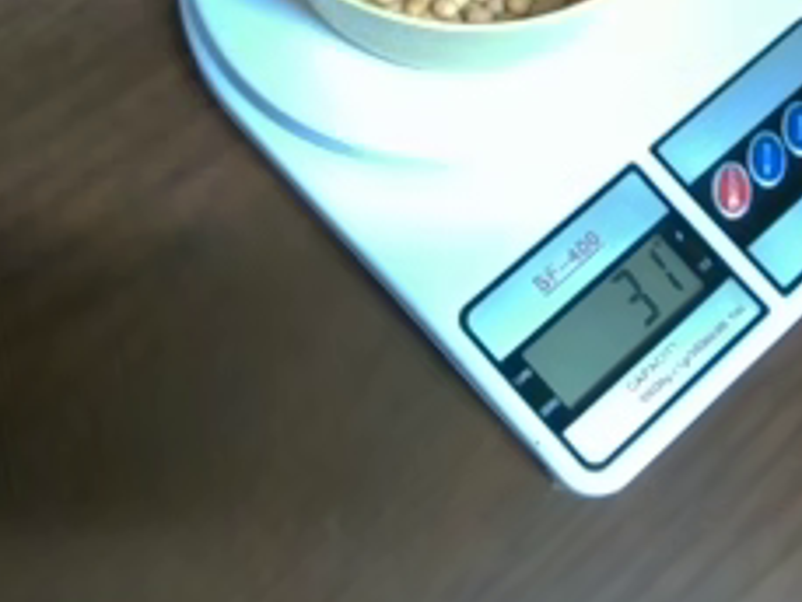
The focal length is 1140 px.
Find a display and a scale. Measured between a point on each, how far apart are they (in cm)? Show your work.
Display: pixel (639, 299), depth ~ 30.5 cm
Scale: pixel (607, 204), depth ~ 31.0 cm
Difference in the image plane ~ 2.7 cm
Depth difference = 31.0 - 30.5 = 0.5 cm
Total distance = sqrt(difference in the image plane**2 + depth difference**2) = sqrt(2.7**2 + 0.5**2) = 2.7 cm
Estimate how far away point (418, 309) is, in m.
0.299
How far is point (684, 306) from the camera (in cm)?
30.6
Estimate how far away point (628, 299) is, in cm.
30.5
